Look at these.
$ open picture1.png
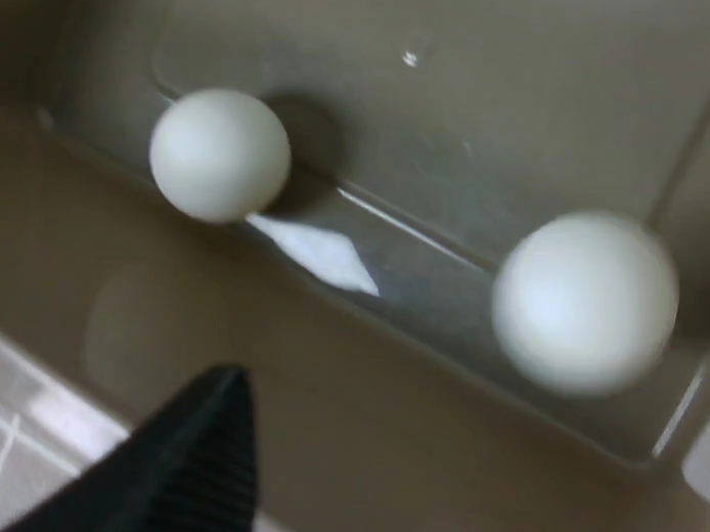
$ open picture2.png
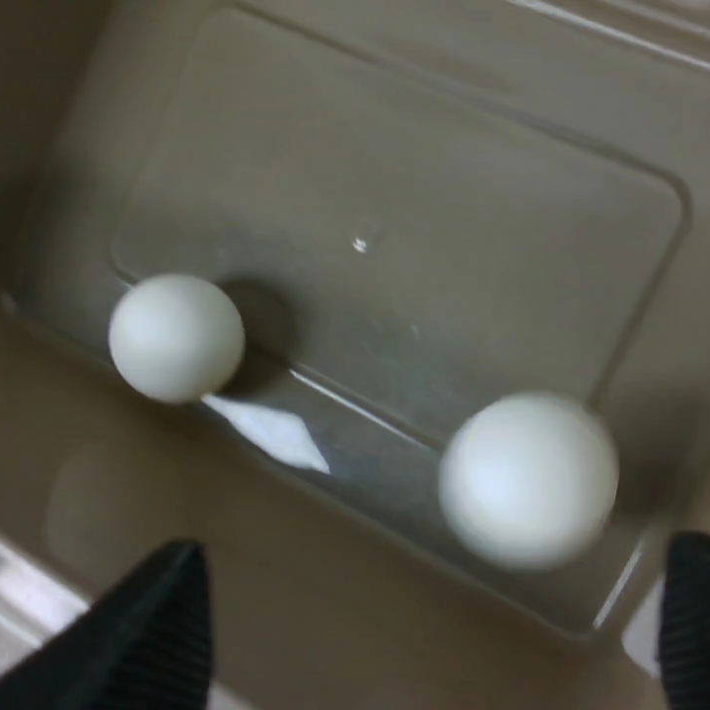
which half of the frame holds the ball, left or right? Left
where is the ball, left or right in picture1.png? Left
